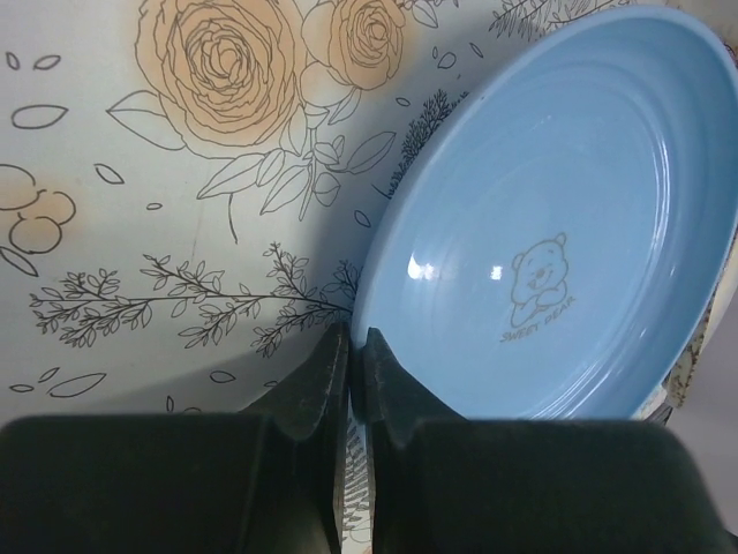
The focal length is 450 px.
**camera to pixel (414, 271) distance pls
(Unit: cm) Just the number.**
15.2

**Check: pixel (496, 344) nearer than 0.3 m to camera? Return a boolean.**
True

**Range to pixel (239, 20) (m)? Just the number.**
0.098

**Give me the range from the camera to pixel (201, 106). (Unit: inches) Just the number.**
3.9

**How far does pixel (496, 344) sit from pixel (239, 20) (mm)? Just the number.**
153

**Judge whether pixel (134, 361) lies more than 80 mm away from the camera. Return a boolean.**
True

